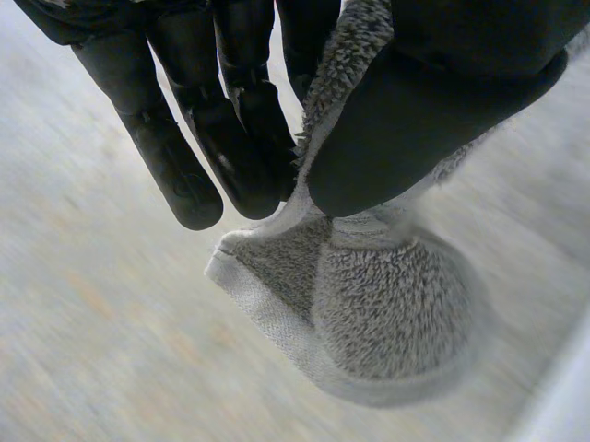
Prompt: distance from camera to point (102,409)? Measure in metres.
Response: around 0.506 metres

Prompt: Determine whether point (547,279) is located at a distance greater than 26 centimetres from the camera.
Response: yes

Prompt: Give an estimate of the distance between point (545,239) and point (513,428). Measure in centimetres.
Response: around 29.9 centimetres

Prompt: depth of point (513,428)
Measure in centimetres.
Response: around 50.9 centimetres

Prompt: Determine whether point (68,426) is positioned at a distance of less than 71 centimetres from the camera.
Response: yes

